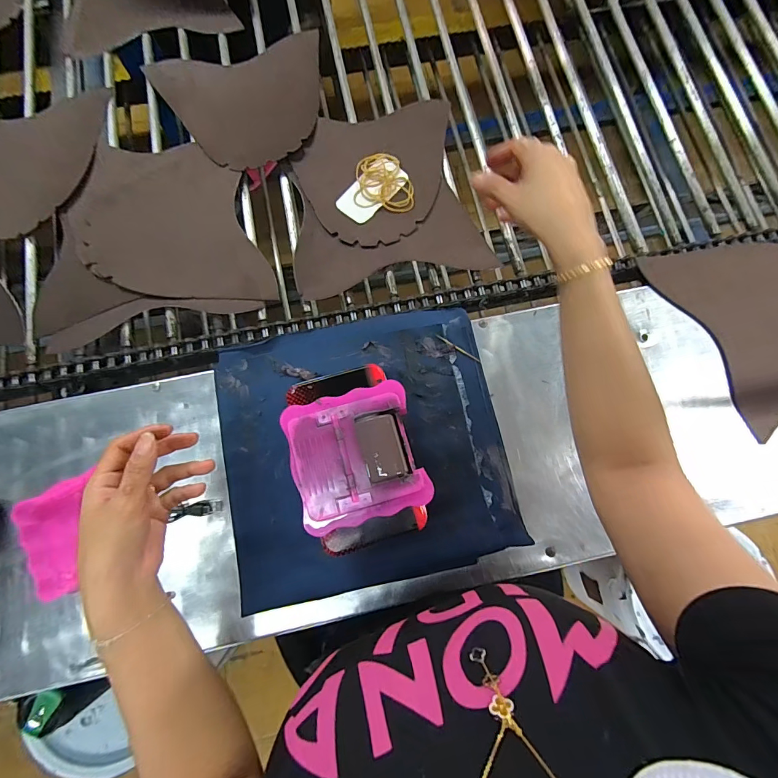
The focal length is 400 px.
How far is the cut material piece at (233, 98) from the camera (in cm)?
57.8
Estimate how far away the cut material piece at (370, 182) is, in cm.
55.3
